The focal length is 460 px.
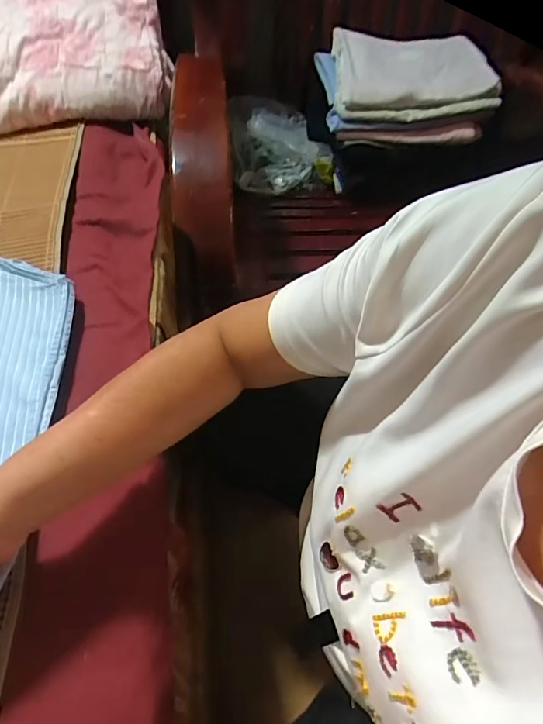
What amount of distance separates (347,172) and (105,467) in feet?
2.34

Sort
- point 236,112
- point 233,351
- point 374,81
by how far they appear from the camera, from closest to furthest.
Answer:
point 233,351 < point 374,81 < point 236,112

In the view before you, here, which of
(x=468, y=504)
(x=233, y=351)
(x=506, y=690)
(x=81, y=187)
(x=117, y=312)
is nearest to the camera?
(x=506, y=690)

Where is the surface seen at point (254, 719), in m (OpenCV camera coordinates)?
(-0.026, 0.556, 0.715)

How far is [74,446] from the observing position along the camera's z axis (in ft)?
1.14

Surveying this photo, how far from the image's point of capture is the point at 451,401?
0.852 feet

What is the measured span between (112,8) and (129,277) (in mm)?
485

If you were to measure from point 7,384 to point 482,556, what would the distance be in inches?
18.12

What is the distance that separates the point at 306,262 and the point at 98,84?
41.3 centimetres

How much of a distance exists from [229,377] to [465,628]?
0.25 m

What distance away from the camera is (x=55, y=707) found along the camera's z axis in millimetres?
341

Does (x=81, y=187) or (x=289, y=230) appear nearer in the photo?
(x=81, y=187)

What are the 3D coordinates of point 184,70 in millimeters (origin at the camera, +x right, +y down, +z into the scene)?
(-144, -481, 760)

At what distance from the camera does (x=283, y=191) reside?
0.90 metres

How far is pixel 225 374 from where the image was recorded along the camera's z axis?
0.41 metres

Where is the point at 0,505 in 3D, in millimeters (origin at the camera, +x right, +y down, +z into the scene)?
(-189, 101, 321)

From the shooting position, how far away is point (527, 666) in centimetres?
21.4

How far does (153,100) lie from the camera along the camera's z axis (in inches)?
28.64

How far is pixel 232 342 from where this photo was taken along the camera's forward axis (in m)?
0.40

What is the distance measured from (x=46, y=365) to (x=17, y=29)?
0.58 m

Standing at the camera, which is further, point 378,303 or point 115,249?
point 115,249

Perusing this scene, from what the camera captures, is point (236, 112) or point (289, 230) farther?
point (236, 112)

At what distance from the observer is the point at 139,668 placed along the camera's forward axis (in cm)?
36.6
